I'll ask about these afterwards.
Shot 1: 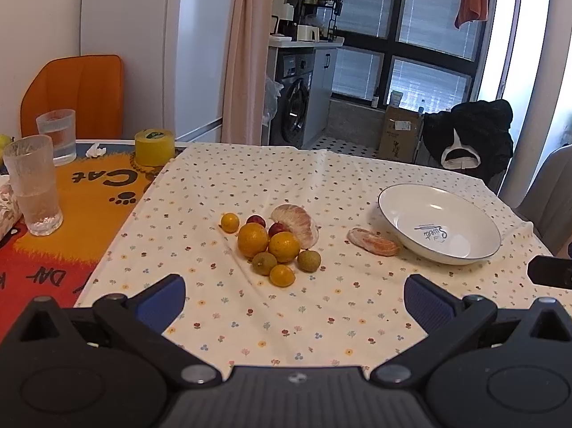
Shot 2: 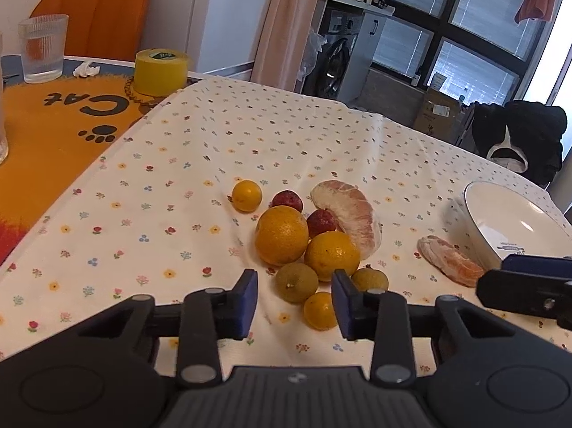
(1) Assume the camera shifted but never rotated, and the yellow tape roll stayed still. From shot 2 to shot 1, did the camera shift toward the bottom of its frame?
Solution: no
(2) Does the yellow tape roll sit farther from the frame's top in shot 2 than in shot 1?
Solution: no
